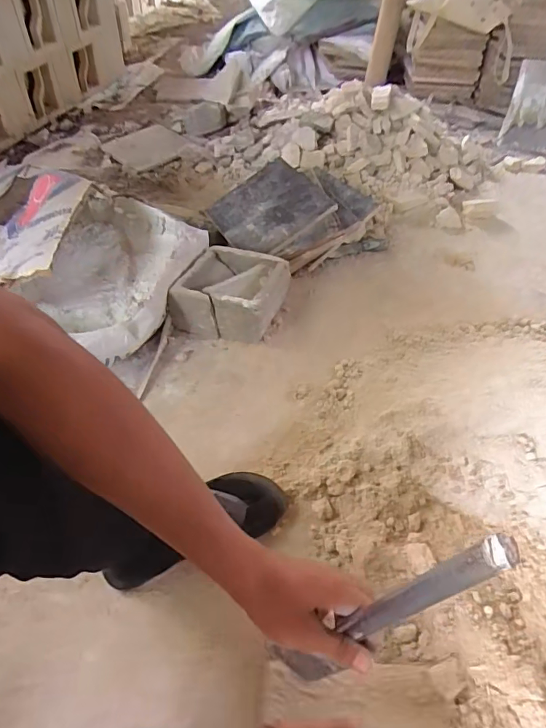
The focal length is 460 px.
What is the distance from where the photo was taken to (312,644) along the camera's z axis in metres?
0.356

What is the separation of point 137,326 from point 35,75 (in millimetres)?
1121

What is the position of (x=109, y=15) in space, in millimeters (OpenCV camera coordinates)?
(-536, -1145, 1501)

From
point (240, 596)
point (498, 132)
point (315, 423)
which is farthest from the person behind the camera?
point (498, 132)

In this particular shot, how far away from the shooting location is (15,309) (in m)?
0.274

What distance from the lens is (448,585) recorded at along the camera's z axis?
28.3 centimetres

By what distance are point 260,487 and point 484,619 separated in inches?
13.18

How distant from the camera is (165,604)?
24.36 inches

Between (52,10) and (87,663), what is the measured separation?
1557 mm

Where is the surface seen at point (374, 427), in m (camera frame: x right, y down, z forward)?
(0.167, 0.105, 0.752)

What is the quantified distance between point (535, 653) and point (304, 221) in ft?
2.837

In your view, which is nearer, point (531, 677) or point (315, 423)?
point (531, 677)

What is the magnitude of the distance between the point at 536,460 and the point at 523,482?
3.5 cm

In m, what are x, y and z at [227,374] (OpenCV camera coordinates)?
(-0.086, 0.021, 0.874)

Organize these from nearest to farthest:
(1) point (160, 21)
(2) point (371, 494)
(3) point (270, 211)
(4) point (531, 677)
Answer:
1. (4) point (531, 677)
2. (2) point (371, 494)
3. (3) point (270, 211)
4. (1) point (160, 21)

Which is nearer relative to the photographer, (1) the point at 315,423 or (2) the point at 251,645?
(2) the point at 251,645

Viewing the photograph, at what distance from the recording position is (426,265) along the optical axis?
3.797 ft

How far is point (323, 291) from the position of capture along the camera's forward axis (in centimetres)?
110.0

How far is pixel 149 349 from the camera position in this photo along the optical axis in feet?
3.004

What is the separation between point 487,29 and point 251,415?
6.088 ft

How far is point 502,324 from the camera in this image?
100.0cm

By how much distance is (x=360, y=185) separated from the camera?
4.378 ft

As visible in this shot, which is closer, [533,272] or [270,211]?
[270,211]
